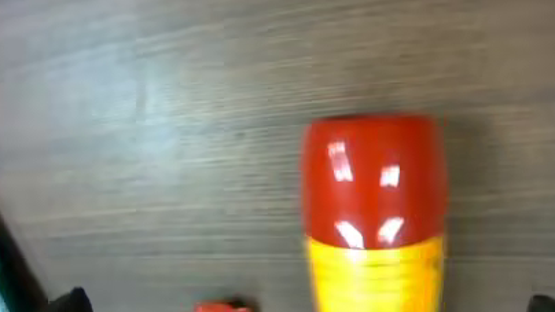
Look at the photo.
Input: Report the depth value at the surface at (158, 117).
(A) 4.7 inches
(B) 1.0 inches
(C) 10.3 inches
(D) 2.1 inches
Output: C
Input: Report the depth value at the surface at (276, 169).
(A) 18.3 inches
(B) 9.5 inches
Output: B
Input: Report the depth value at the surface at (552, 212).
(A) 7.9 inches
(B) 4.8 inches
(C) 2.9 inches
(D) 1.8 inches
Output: A
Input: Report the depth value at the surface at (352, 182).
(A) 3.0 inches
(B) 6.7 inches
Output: B
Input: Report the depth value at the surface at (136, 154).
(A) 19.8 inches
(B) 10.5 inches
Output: B
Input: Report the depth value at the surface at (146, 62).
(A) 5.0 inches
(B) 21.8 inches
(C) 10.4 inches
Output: C
